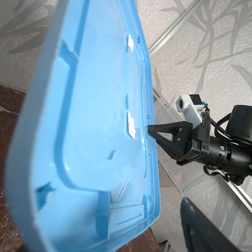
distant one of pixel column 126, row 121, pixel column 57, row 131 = pixel column 126, row 121
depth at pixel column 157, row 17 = 65.8 cm
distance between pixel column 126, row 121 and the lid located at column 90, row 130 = 9.3 cm
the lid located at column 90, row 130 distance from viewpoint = 8.2 cm
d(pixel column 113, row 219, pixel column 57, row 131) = 8.3 cm
